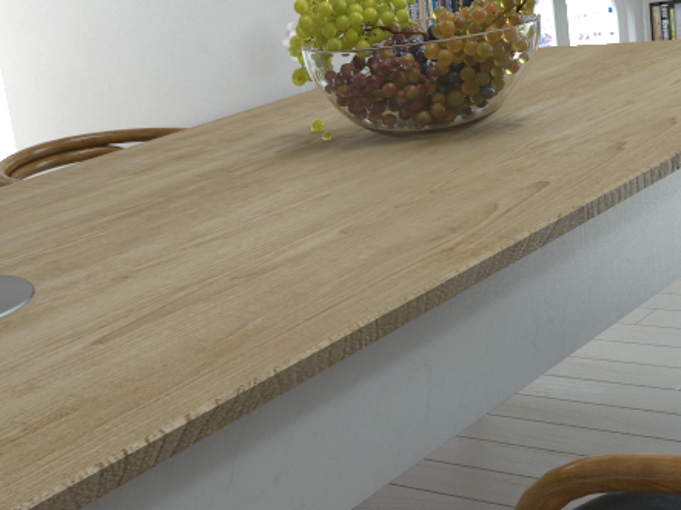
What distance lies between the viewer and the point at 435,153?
76.2 inches

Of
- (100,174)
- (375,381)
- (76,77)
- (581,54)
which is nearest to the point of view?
(375,381)

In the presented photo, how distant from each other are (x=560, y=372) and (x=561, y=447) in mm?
452

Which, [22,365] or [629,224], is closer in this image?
[22,365]

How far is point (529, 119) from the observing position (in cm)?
210

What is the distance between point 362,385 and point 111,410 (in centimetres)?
29

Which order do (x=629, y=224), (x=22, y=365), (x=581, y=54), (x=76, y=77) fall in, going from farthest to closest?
(x=76, y=77) > (x=581, y=54) > (x=629, y=224) > (x=22, y=365)

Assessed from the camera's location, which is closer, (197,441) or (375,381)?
(197,441)

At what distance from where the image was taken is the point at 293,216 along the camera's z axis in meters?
1.67

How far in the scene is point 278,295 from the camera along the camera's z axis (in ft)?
4.39

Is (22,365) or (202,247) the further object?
(202,247)

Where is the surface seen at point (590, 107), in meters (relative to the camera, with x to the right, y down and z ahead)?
(0.39, -0.23, 2.13)

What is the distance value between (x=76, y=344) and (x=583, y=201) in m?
0.61

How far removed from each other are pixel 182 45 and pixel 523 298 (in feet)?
21.3

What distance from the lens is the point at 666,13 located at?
9374 millimetres

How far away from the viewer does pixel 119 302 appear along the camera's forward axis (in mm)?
1386

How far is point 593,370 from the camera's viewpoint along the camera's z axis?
10.7ft

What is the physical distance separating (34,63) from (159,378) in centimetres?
606

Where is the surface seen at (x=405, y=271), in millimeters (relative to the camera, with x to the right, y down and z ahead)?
(65, 17, 1357)

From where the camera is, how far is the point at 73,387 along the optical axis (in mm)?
1145

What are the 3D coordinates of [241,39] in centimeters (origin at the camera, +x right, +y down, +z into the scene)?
(-60, -129, 819)

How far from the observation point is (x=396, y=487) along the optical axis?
2.77 m

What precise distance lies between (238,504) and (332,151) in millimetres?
981
